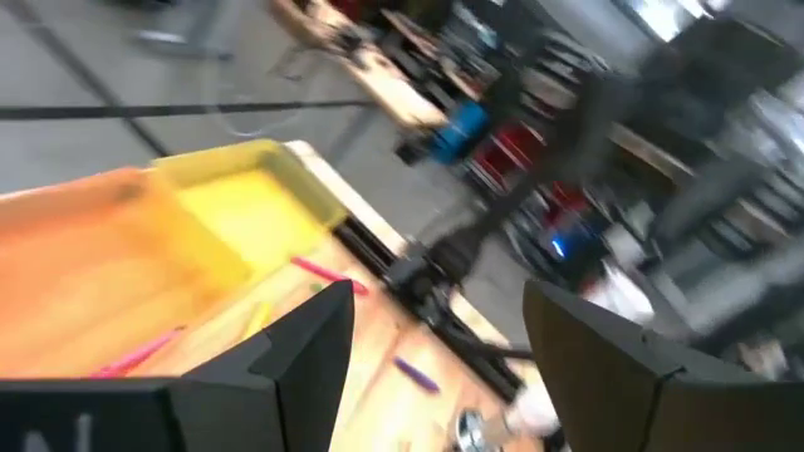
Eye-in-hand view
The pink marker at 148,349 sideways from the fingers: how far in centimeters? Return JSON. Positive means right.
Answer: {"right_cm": -26.5}
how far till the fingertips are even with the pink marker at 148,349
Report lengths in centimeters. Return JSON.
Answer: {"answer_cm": 23.7}
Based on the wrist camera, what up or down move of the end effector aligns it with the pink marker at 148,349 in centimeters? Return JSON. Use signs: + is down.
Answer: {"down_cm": 19.3}
